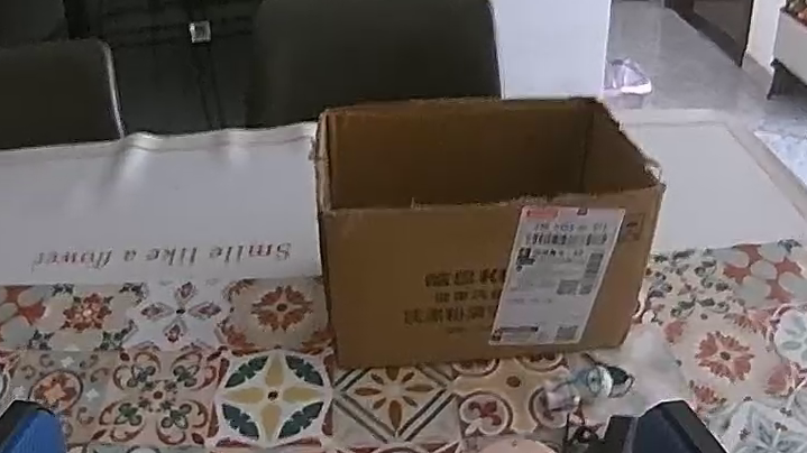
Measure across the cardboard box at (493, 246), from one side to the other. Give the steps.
True span ≈ 20.3 cm
Edges: (483, 99), (501, 355)
Span in the image = √((501 − 483)² + (355 − 99)²) = 257 px
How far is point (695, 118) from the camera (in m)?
0.810
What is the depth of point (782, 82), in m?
2.365
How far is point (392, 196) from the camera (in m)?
0.586
